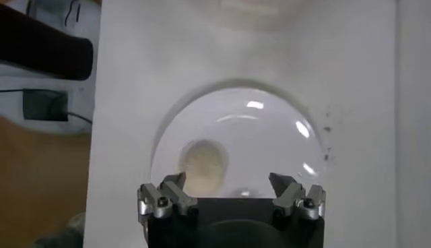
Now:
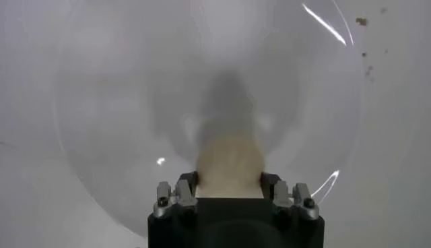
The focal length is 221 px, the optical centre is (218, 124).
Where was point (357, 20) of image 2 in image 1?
[324, 128]
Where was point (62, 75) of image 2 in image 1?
[155, 159]
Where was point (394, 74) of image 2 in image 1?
[349, 160]
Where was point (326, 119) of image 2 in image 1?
[306, 188]
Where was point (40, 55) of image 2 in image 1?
[141, 145]
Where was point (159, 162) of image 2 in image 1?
hidden
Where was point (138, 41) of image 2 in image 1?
[197, 140]
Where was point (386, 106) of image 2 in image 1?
[344, 180]
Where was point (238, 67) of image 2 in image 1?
[253, 155]
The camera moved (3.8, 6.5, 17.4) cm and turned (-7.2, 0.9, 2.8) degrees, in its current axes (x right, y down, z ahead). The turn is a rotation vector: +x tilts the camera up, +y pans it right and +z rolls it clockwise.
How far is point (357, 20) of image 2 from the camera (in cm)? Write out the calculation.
In image 1: (324, 128)
Lens distortion: small
Without the rotation = (324, 128) rotated by (7.2, -0.9, -2.8) degrees = (320, 95)
Shift in y = 95 − 20 = 75 px
Pixels from centre = 95 − 124 = -29 px
Depth = (focal length × move down − pixels from centre × move ahead) ÷ shift = (221 × 6.5 − (-29) × 17.4) ÷ 75 = (1436.5 − (-504.6)) ÷ 75 = 1941.1 ÷ 75 = 25.9 cm
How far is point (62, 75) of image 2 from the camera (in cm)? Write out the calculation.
In image 1: (155, 159)
Lens distortion: small
Without the rotation = (155, 159) rotated by (7.2, -0.9, -2.8) degrees = (153, 134)
Shift in x = 153 − 62 = 91 px
Pixels from centre = 153 − 218 = -65 px
Depth = (focal length × move right − pixels from centre × move ahead) ÷ shift = (221 × 3.8 − (-65) × 17.4) ÷ 91 = (839.8 − (-1131)) ÷ 91 = 1970.8 ÷ 91 = 21.7 cm
